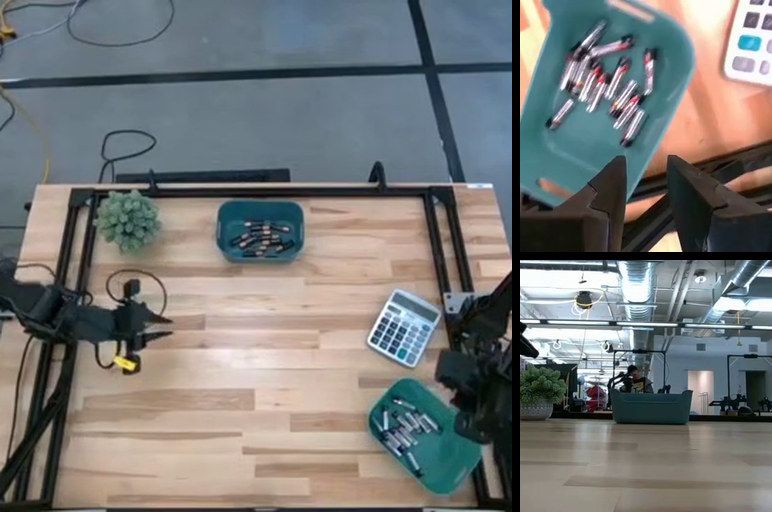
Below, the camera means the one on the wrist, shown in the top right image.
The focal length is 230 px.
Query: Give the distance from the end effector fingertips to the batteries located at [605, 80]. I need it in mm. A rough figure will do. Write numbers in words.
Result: one hundred eighty-one millimetres
